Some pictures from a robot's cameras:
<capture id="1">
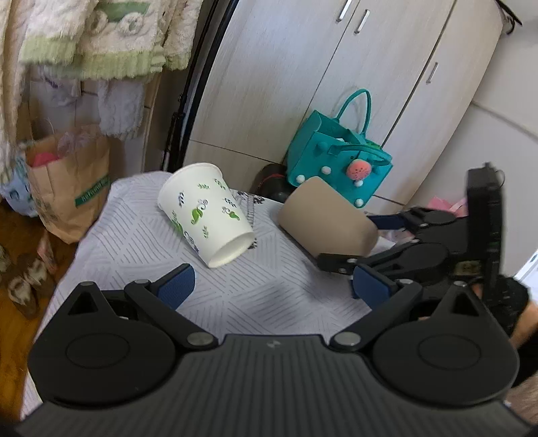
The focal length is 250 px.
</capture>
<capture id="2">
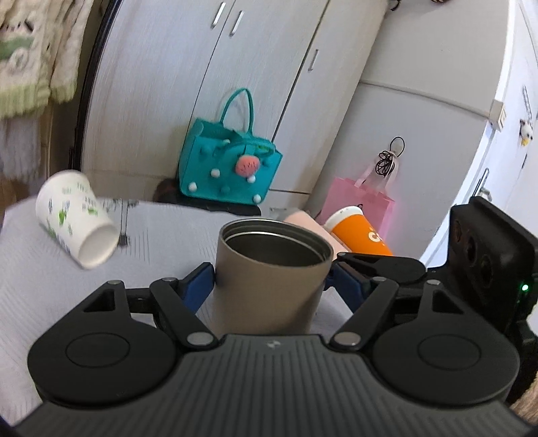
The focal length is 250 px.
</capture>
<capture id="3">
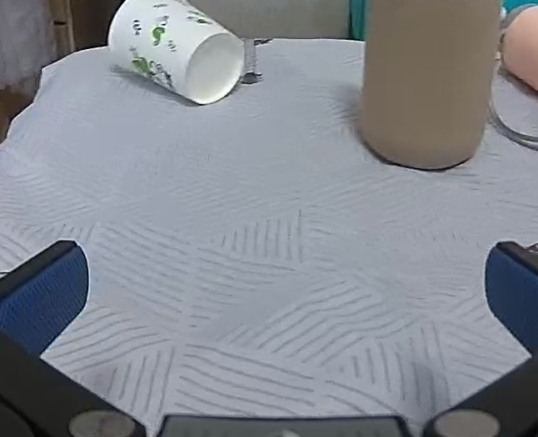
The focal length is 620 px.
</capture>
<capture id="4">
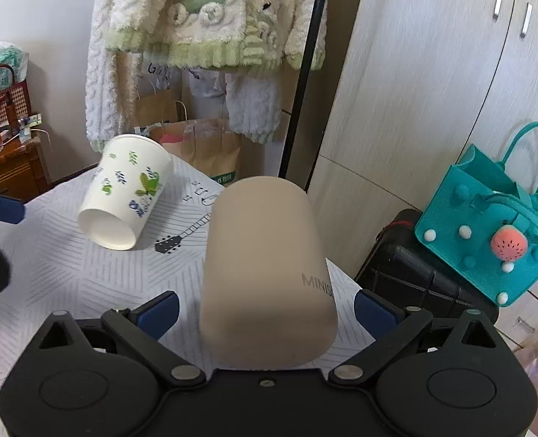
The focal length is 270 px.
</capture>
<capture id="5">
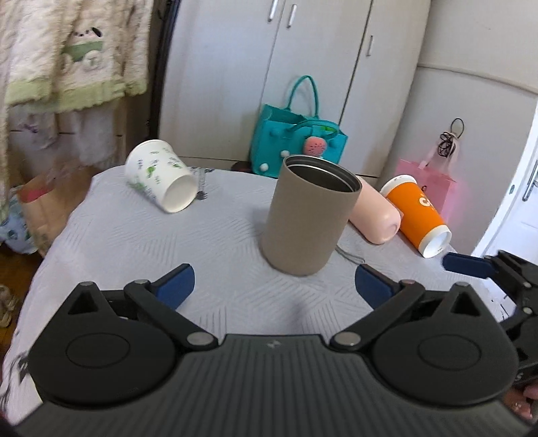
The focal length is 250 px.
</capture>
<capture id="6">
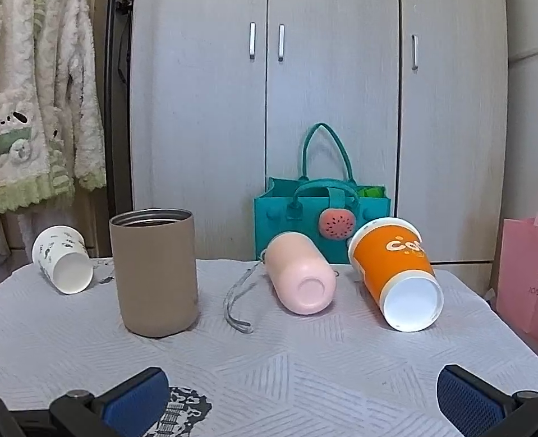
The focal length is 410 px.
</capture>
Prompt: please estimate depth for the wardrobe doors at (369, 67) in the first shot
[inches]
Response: 27.6 inches

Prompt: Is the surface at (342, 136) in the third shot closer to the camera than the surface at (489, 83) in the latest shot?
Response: Yes

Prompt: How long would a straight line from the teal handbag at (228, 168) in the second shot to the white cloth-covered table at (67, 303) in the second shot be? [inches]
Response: 24.3 inches

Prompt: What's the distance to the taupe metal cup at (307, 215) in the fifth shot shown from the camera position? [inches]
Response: 8.1 inches

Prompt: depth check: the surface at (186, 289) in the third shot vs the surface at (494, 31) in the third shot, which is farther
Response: The surface at (494, 31) in the third shot

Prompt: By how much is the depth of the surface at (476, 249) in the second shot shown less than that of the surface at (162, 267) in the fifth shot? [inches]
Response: 4.0 inches

